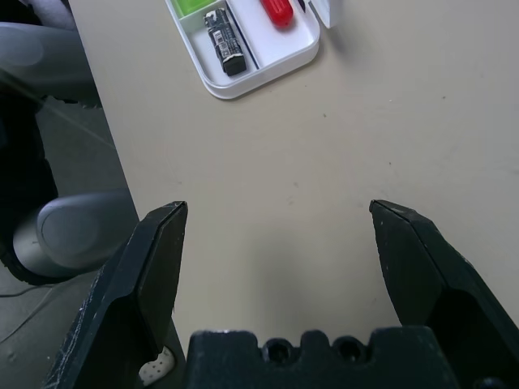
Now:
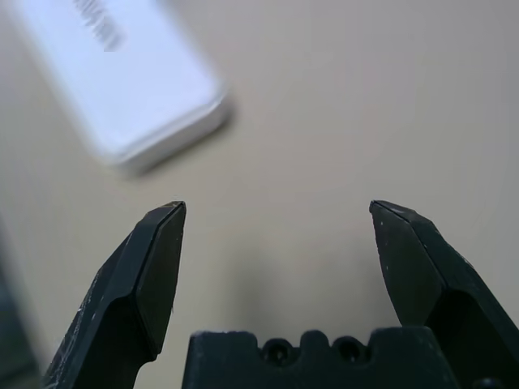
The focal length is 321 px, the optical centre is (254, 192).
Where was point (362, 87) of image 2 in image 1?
[469, 31]
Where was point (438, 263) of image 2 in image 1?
on the gripper
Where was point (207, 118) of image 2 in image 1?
[300, 55]
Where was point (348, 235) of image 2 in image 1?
[424, 184]
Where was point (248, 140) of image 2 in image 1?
[337, 80]
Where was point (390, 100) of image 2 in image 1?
[500, 47]
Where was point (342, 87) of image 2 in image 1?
[446, 29]
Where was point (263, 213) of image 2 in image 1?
[343, 153]
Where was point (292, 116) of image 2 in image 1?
[386, 58]
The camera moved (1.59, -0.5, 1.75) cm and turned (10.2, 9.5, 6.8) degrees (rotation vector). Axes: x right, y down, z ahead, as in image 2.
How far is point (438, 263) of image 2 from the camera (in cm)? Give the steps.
Same point in image 1: it moves with the camera, so can't triangulate
Estimated depth ≈ 7.9 cm
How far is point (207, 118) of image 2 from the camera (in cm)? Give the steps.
Same point in image 1: (300, 55)
Lens distortion: small
With the camera's turn undone = (300, 55) rotated by (-10.2, -9.5, -6.8) degrees = (233, 118)
Parallax in x = 233 - 207 = 26 px
Pixels from centre = 233 - 254 = -21 px
Depth = (focal length * move right - pixels from centre * move ahead) / parallax = (321 * 1.59 - (-21) * 1.75) / 26 = (510.39 - (-36.75)) / 26 = 547.14 / 26 = 21.0 cm
